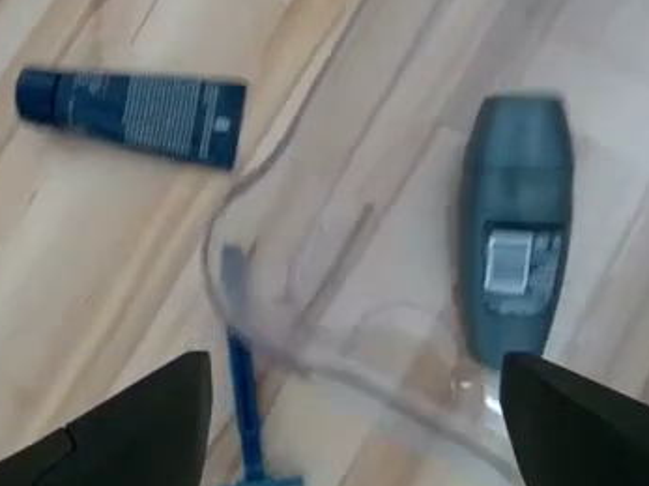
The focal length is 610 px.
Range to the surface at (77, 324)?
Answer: 11.2 inches
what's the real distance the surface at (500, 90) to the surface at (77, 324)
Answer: 9.0 inches
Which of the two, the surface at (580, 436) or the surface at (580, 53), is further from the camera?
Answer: The surface at (580, 53)
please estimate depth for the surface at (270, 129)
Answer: 11.6 inches
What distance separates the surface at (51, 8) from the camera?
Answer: 12.3 inches
